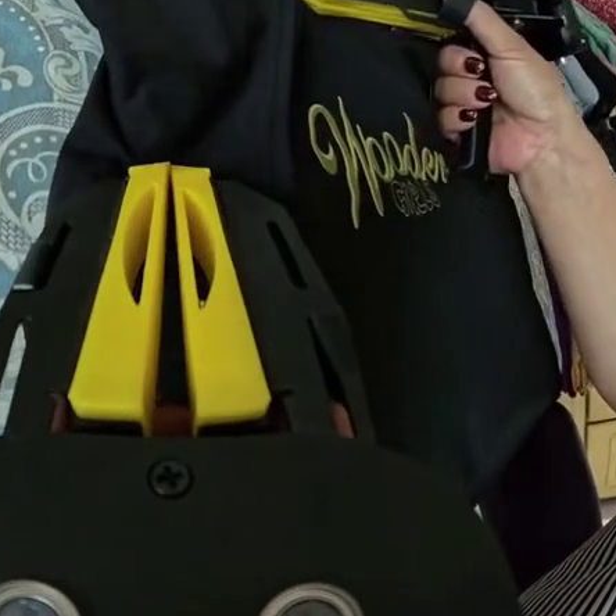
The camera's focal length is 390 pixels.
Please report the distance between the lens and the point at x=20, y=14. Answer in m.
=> around 0.144 m
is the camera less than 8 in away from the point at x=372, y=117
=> no
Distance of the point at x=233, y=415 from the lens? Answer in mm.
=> around 70 mm
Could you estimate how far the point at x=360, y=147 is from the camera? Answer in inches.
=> around 13.8 in
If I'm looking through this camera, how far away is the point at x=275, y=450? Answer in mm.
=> around 62 mm
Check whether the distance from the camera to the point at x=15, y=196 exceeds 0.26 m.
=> no
